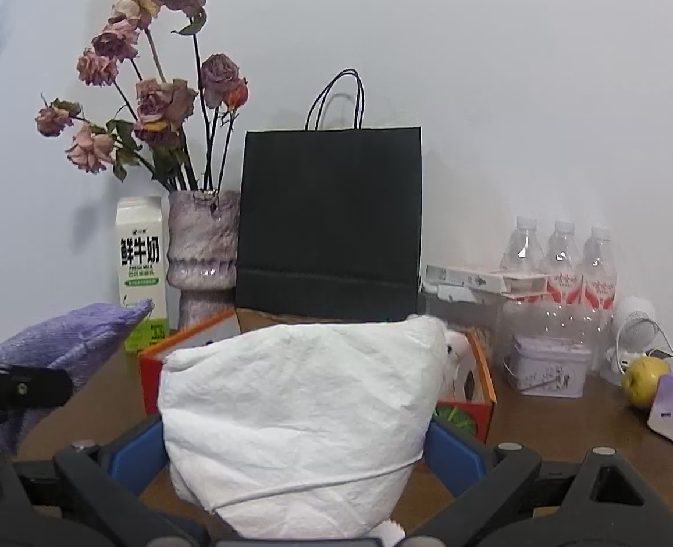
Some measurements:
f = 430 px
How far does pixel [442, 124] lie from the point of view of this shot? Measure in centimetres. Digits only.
62.1

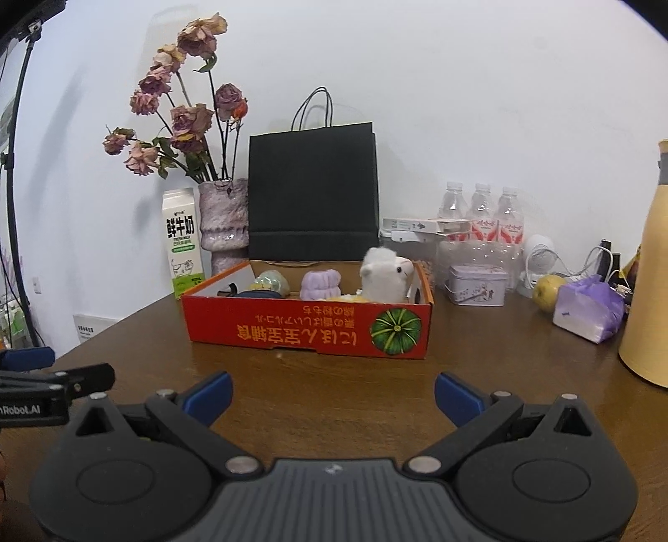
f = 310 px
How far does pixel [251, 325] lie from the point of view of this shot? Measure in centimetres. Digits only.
37.7

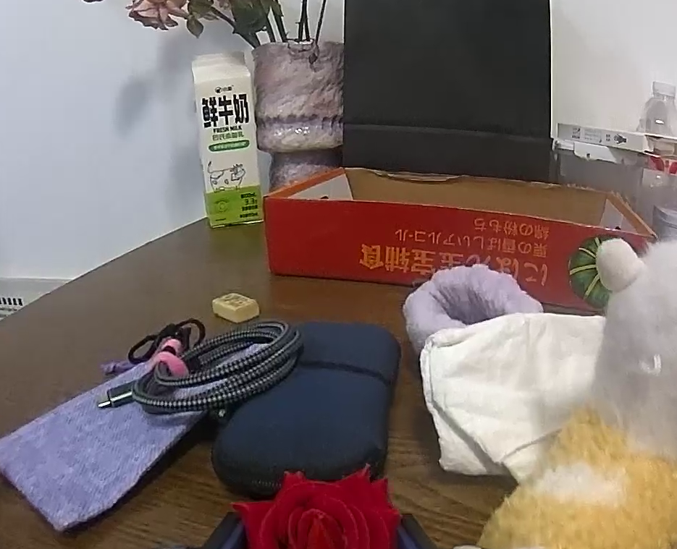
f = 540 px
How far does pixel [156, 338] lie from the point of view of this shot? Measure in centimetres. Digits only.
31.0

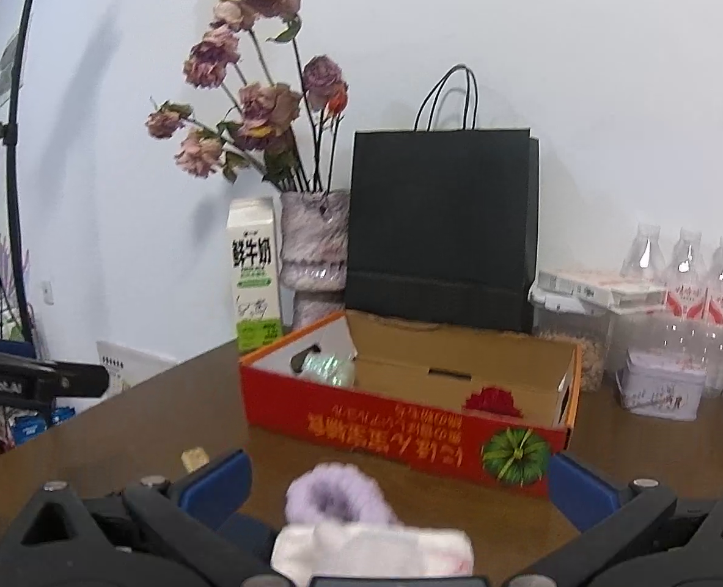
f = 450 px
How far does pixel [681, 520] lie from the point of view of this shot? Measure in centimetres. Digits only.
6.4

